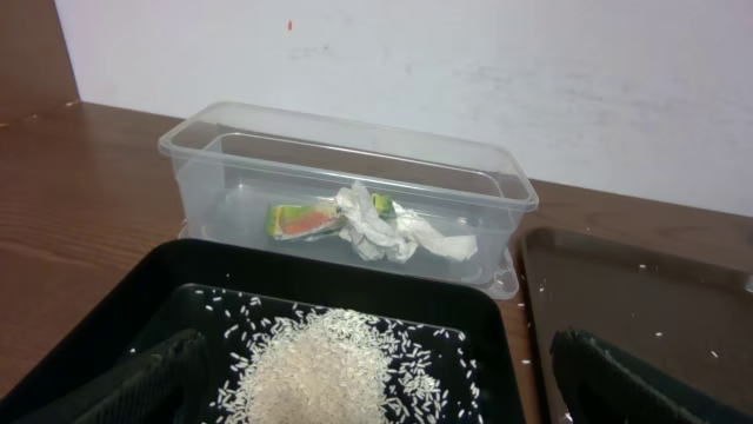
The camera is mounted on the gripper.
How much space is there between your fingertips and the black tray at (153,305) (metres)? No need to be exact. The fingertips are 0.26m from the black tray at (153,305).
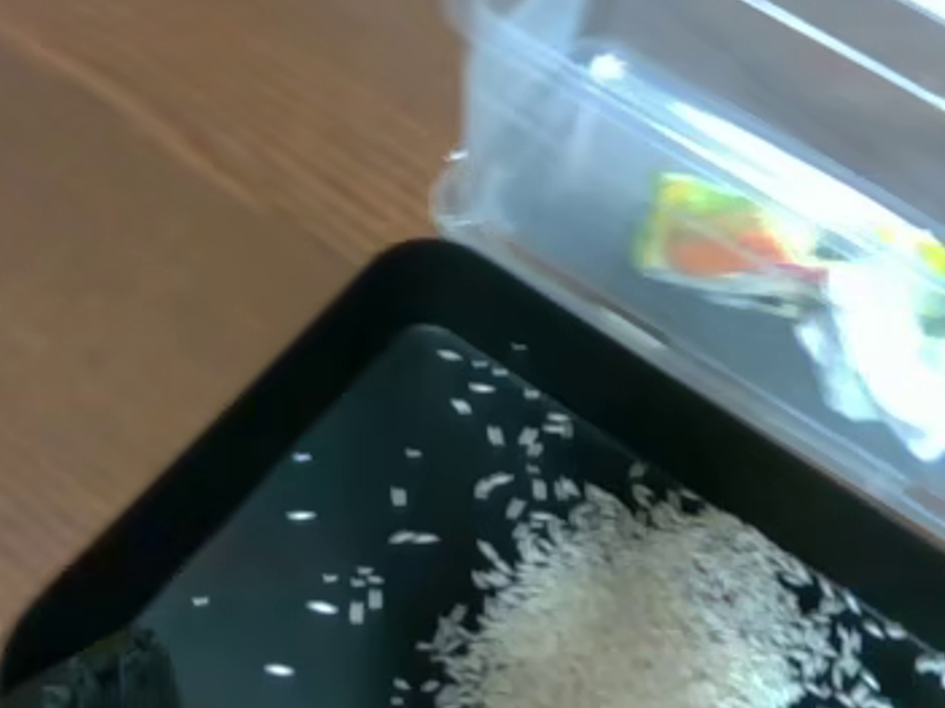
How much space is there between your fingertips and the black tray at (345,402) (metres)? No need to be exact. The fingertips are 0.22m from the black tray at (345,402).
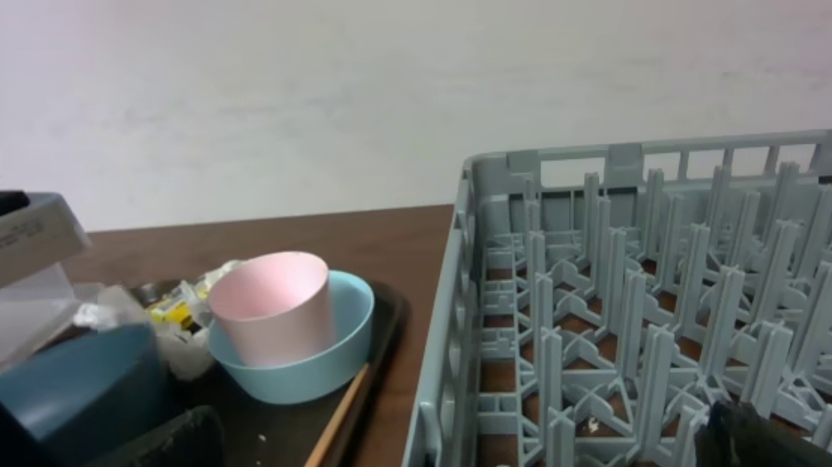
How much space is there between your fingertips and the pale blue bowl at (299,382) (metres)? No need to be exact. The fingertips are 0.24m from the pale blue bowl at (299,382).
